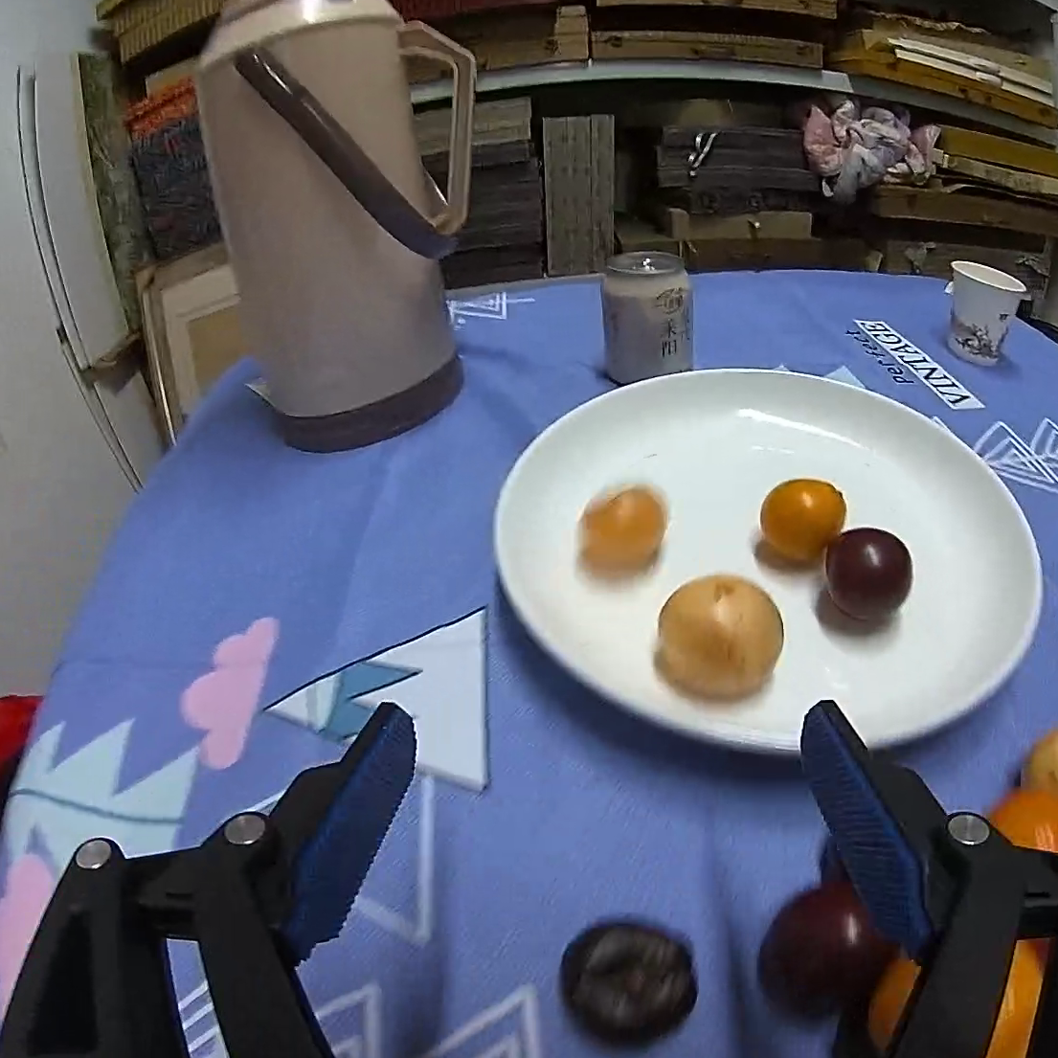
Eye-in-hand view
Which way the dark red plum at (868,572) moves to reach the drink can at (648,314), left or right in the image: left.
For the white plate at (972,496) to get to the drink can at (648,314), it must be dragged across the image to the left.
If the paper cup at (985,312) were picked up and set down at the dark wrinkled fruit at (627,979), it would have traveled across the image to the left.
